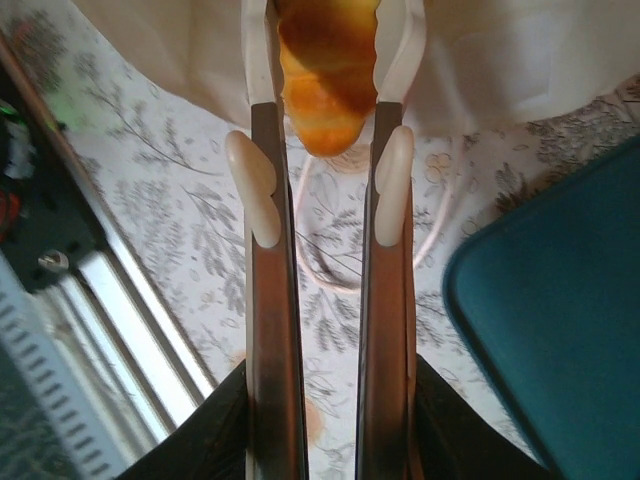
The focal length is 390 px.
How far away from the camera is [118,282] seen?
262 mm

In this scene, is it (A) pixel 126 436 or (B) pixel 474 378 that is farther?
(A) pixel 126 436

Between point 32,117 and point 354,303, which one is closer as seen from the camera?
point 354,303

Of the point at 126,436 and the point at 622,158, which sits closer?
the point at 622,158

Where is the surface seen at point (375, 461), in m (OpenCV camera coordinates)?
(0.010, 0.041, 0.072)

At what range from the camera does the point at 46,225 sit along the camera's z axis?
0.259 metres

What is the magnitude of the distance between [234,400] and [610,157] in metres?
0.223

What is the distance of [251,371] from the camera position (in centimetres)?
7.4

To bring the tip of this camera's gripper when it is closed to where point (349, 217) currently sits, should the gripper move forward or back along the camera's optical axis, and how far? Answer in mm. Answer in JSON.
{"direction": "forward", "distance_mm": 137}

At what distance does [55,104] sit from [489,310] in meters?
0.310

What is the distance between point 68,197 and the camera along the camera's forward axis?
254mm

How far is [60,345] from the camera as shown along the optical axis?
27.1cm

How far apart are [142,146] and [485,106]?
0.692 feet

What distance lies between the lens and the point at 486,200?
21.7 cm

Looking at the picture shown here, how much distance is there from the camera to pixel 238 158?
0.080 meters

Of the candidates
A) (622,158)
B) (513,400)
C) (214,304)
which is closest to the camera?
(622,158)

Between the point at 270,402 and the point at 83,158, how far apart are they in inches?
10.17

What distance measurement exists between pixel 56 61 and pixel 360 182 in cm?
22.2

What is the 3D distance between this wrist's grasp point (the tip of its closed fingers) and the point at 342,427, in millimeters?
171

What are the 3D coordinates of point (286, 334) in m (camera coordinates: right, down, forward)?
(-0.007, 0.018, 0.077)

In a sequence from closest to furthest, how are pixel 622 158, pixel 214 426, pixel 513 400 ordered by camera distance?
pixel 214 426 → pixel 622 158 → pixel 513 400

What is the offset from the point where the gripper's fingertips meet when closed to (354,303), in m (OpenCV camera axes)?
(0.018, 0.004, 0.140)

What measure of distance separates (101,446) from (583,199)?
1.133ft

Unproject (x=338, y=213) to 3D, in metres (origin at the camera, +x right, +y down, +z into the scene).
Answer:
(0.010, -0.018, 0.233)

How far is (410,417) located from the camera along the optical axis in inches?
2.93

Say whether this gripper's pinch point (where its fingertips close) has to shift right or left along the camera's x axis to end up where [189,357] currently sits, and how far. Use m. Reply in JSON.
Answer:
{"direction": "left", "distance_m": 0.090}

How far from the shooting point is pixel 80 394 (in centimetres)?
27.2
